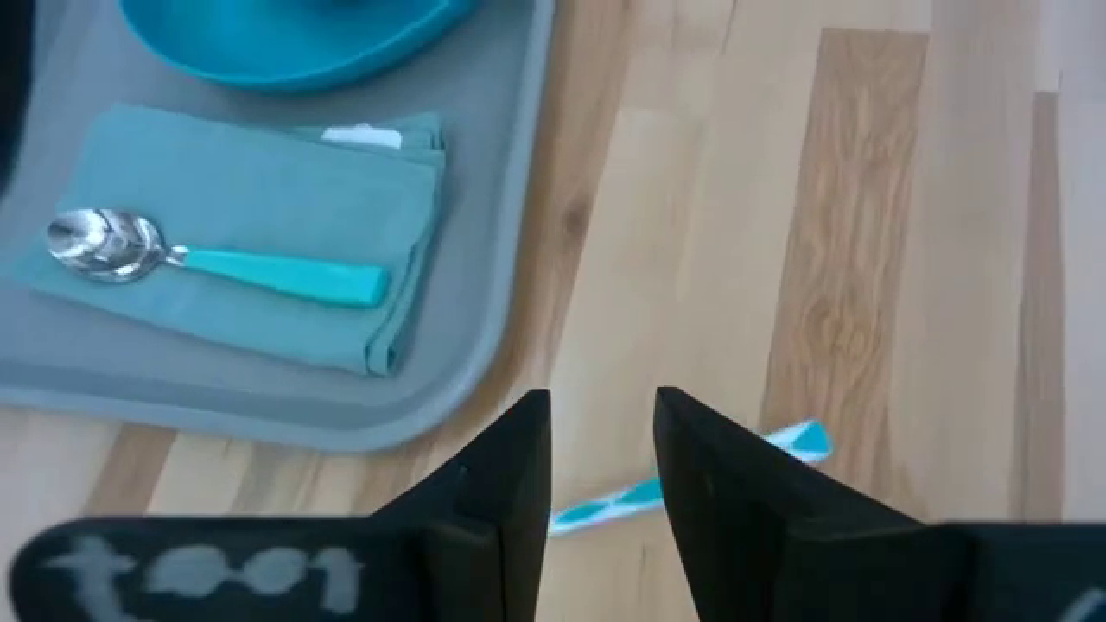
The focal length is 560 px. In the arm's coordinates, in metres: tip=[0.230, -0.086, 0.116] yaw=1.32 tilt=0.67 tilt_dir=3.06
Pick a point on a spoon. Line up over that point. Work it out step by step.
Spoon: pixel (106, 244)
Going straight down, the gripper lands at: (623, 457)
Gap right in the image ≈ -0.254 m
Gap up in the image ≈ 0.104 m
Image right, in the arm's axes = (cos(yaw), sin(yaw)) = (cos(1.32), sin(1.32)) = (0.248, 0.969)
Image up, in the arm's axes = (-sin(yaw), cos(yaw)) = (-0.969, 0.248)
Move = gap right × image right + gap up × image up = -0.254 × (0.248, 0.969) + 0.104 × (-0.969, 0.248) = (-0.164, -0.220) m
New position = tip + move = (0.230, -0.086) + (-0.164, -0.220) = (0.066, -0.306) m
Distance to move = √((-0.164)² + (-0.220)²) = 0.274 m
Lined up before the move (within 0.02 m)? 0.274 ≥ 0.02, so no
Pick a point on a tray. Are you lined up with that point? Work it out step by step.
Tray: pixel (90, 363)
Going straight down, the gripper lands at: (623, 457)
Gap right in the image ≈ -0.267 m
Gap up in the image ≈ 0.047 m
Image right, in the arm's axes = (cos(yaw), sin(yaw)) = (cos(1.32), sin(1.32)) = (0.248, 0.969)
Image up, in the arm's axes = (-sin(yaw), cos(yaw)) = (-0.969, 0.248)
Move = gap right × image right + gap up × image up = -0.267 × (0.248, 0.969) + 0.047 × (-0.969, 0.248) = (-0.112, -0.247) m
New position = tip + move = (0.230, -0.086) + (-0.112, -0.247) = (0.118, -0.333) m
Distance to move = √((-0.112)² + (-0.247)²) = 0.271 m
Lined up (within 0.02 m)? 0.271 ≥ 0.02, so no
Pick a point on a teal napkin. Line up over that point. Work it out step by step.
Teal napkin: pixel (247, 189)
Going straight down, the gripper lands at: (623, 457)
Gap right in the image ≈ -0.189 m
Gap up in the image ≈ 0.136 m
Image right, in the arm's axes = (cos(yaw), sin(yaw)) = (cos(1.32), sin(1.32)) = (0.248, 0.969)
Image up, in the arm's axes = (-sin(yaw), cos(yaw)) = (-0.969, 0.248)
Move = gap right × image right + gap up × image up = -0.189 × (0.248, 0.969) + 0.136 × (-0.969, 0.248) = (-0.179, -0.149) m
New position = tip + move = (0.230, -0.086) + (-0.179, -0.149) = (0.051, -0.235) m
Distance to move = √((-0.179)² + (-0.149)²) = 0.233 m
Lined up before the move (within 0.02 m)? 0.233 ≥ 0.02, so no
